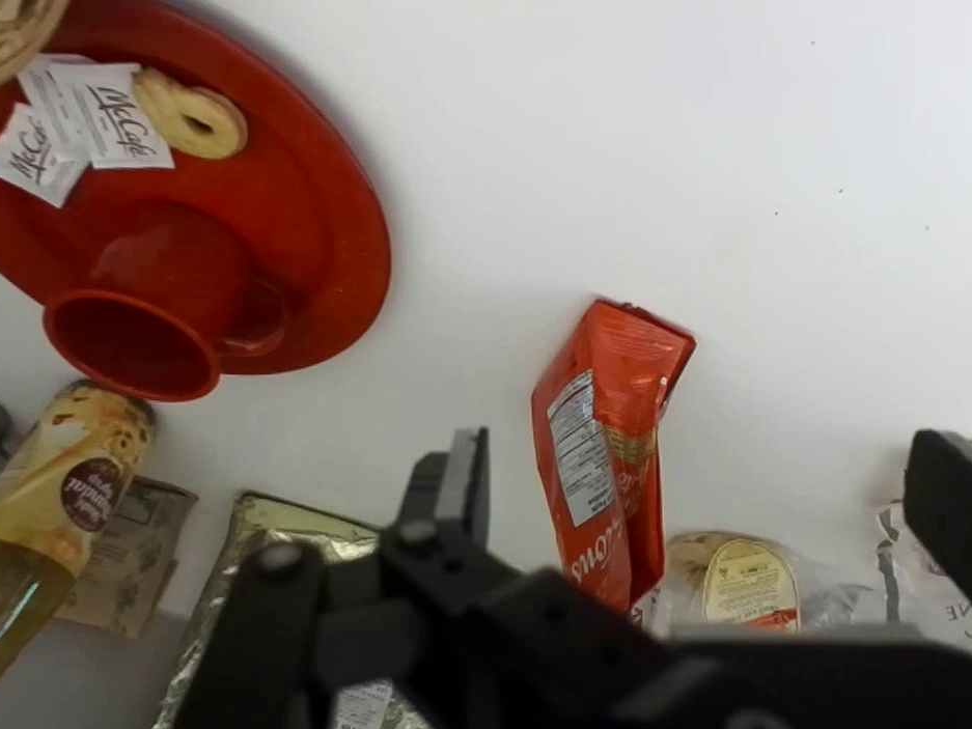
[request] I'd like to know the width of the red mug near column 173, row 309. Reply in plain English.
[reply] Around 114 mm, I'd say.
